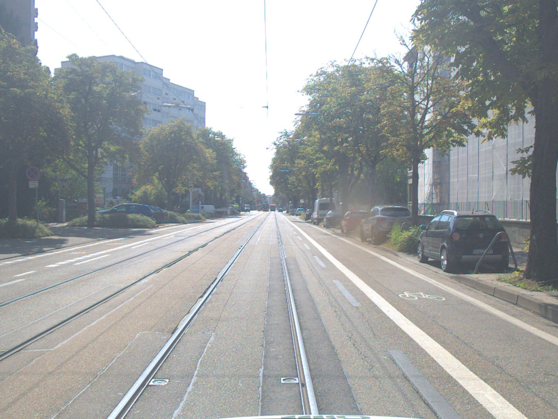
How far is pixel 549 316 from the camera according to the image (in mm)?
8657

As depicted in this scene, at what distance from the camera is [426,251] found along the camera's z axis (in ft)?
54.7

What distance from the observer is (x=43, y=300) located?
30.4 feet

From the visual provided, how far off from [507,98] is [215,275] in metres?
7.08

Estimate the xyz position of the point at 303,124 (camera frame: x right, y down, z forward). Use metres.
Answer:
(1.67, -5.52, 38.42)

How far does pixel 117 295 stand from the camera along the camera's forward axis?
9.63m

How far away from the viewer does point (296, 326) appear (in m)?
7.36

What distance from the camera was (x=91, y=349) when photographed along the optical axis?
5.95 metres

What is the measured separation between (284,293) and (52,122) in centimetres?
2346

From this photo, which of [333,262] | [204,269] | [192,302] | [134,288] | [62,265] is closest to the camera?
[192,302]

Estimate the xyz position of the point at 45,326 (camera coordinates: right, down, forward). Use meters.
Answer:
(-2.99, 1.42, 7.30)

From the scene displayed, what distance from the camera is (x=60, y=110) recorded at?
26.3 meters

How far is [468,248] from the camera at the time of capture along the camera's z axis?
1424cm

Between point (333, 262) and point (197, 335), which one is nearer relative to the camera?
point (197, 335)

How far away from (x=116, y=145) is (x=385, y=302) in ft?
111

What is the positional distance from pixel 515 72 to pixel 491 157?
1316 inches

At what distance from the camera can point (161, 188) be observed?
6397 cm

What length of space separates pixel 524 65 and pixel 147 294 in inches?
317

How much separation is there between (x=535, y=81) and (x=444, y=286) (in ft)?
13.9

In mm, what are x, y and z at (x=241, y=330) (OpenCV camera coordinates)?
(-460, 1415, 6961)

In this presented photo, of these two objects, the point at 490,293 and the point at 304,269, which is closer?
the point at 490,293

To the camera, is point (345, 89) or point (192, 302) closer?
point (192, 302)

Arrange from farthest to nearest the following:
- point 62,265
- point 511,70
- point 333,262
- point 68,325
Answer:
1. point 333,262
2. point 62,265
3. point 511,70
4. point 68,325
